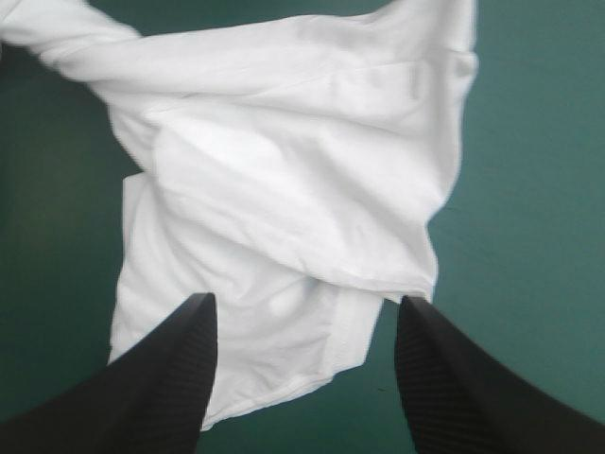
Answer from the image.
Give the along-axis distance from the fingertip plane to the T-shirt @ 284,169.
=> 0.181 m.
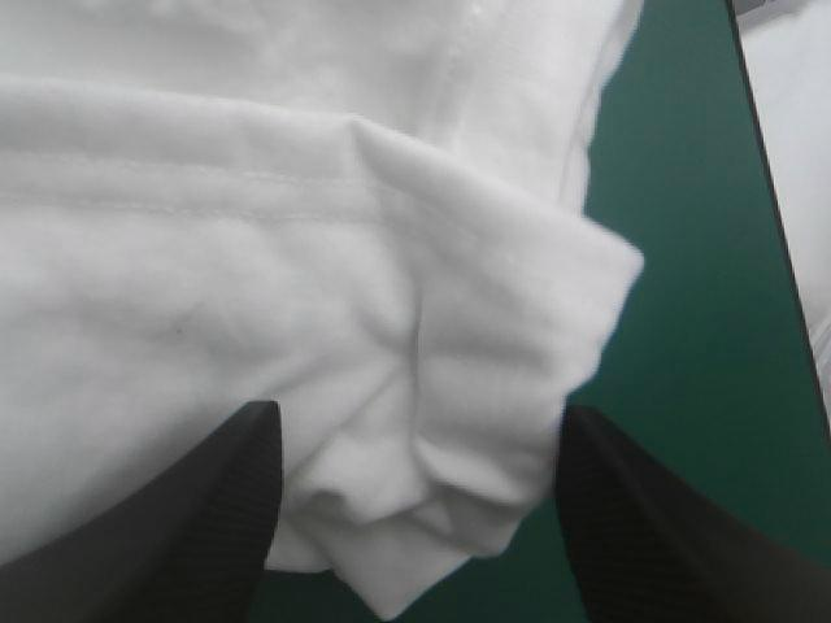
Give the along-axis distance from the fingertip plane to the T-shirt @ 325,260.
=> 0.024 m.
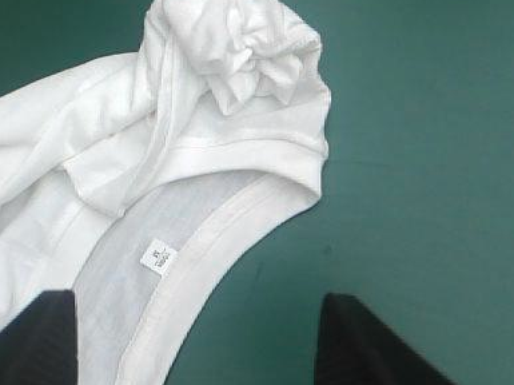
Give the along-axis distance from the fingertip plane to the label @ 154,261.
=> 0.208 m.
